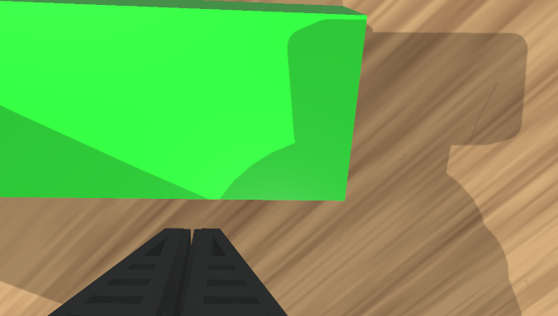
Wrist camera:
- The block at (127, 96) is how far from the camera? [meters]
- Looks like 0.143 meters.
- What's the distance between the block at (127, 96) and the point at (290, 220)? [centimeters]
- I'd say 8.7 centimeters.
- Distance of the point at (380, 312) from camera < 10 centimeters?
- no
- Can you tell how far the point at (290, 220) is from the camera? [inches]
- About 7.9 inches from the camera.
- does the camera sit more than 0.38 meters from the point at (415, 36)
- no
